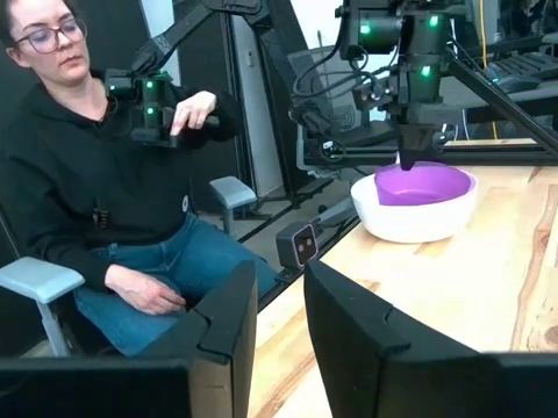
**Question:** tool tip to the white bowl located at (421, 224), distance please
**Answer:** About 400 mm straight-line.

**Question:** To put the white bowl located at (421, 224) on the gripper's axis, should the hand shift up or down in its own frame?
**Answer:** It's down in the gripper's frame.

